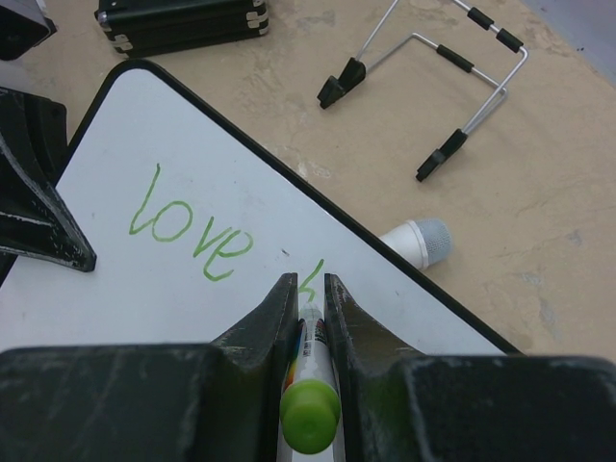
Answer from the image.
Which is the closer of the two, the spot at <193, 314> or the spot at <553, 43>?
the spot at <193, 314>
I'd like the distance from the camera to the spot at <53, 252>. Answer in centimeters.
24.1 cm
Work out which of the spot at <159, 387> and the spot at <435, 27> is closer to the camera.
the spot at <159, 387>
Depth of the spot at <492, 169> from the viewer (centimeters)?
41.9 cm
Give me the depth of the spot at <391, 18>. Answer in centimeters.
50.9 cm
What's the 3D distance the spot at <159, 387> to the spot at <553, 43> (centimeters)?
61.2 cm
